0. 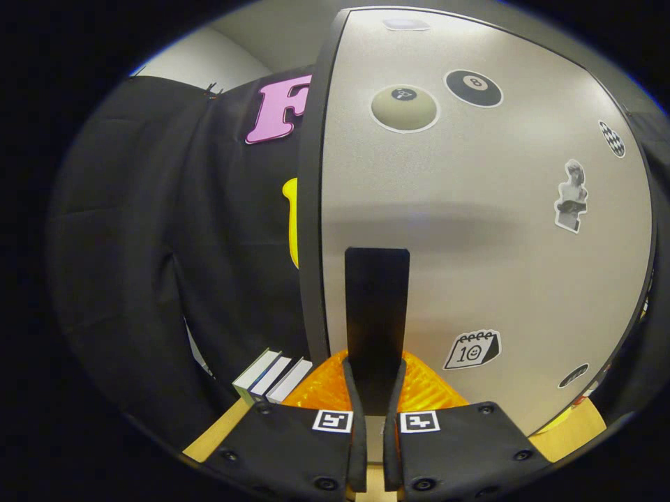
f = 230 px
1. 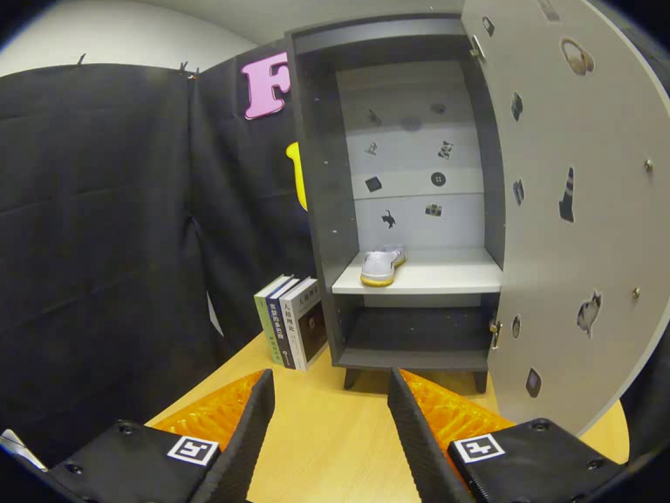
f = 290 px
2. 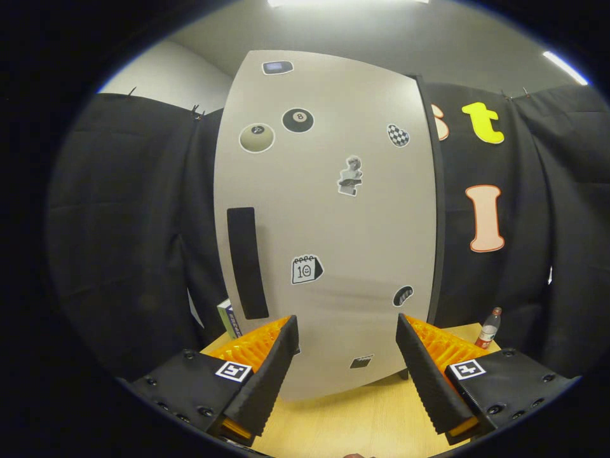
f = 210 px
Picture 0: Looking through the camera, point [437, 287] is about thirteen centimetres away.
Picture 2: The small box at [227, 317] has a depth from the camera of fifty-nine centimetres.
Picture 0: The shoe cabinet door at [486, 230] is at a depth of twelve centimetres.
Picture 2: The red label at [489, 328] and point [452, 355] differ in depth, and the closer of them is point [452, 355].
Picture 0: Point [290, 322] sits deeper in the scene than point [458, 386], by fifty-four centimetres.
